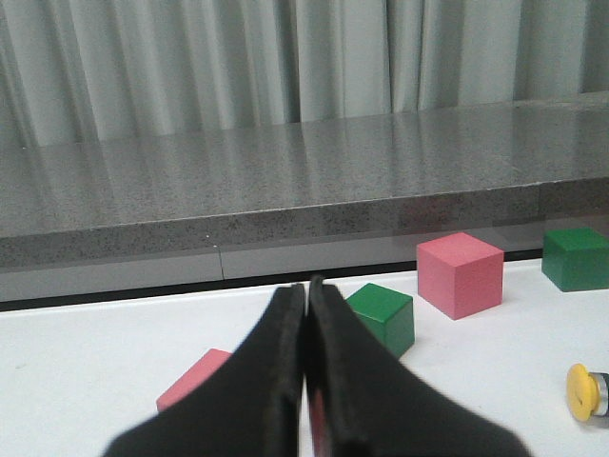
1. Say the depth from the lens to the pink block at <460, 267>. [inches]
About 17.3 in
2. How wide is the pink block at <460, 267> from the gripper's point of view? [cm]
About 8.0 cm
